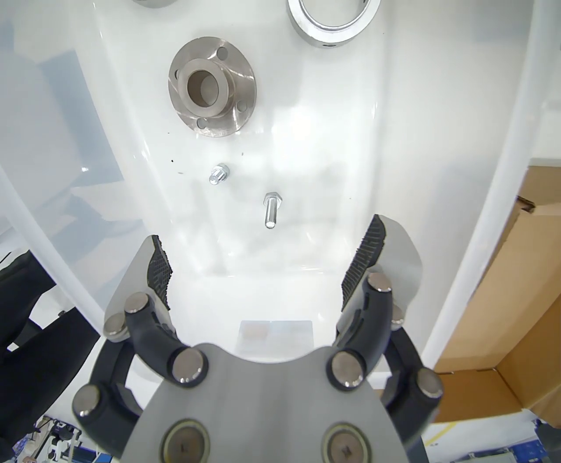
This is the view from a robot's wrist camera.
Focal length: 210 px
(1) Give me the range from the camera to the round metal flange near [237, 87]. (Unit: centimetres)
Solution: It's 12.9 cm away.
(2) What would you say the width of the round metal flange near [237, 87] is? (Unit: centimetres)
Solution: About 5.7 cm, judging by the image.
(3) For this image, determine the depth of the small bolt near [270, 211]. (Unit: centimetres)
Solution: I'd say 16.7 cm.
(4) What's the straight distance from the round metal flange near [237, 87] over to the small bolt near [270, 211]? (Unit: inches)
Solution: roughly 3.4 in
